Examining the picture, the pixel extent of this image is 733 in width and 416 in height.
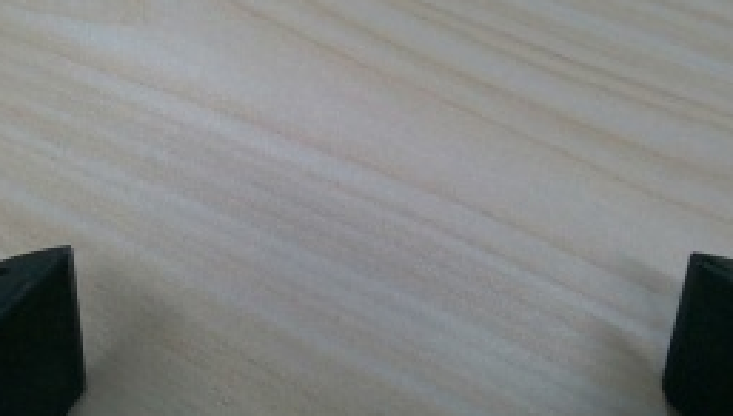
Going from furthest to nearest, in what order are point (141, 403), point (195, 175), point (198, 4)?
1. point (198, 4)
2. point (195, 175)
3. point (141, 403)

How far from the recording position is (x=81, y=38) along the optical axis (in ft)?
0.419

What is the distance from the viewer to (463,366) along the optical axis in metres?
0.101

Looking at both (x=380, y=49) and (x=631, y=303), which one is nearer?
(x=631, y=303)

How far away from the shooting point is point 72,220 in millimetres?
107

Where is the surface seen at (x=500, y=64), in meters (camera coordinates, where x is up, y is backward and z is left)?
(0.030, -0.133, -0.027)

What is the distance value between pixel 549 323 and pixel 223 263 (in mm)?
56

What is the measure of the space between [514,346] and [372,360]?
0.024 meters

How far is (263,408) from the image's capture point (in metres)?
0.095

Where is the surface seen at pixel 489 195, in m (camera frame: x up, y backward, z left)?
(0.002, -0.117, -0.022)

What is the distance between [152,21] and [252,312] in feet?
0.231

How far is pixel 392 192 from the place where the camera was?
0.115 m

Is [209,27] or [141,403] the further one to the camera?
[209,27]

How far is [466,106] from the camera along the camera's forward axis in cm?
12.7

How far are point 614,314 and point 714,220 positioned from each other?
0.028 m

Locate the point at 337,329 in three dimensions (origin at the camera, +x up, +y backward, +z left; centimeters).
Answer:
(-2.0, -10.2, 0.5)

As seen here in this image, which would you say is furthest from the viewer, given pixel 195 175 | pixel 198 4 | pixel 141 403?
pixel 198 4

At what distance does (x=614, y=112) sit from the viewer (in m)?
0.129

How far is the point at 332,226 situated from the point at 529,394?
4.3 centimetres

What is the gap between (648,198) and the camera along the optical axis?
119 millimetres

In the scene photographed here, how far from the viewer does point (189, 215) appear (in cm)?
11.0

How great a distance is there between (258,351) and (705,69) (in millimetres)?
109
